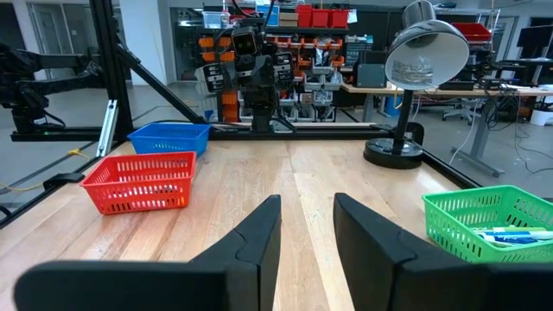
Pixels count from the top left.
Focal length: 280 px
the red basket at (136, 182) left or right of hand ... left
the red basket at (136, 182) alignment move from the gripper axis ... left: 210 mm, then down: 116 mm
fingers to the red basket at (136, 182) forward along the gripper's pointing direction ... 257 mm
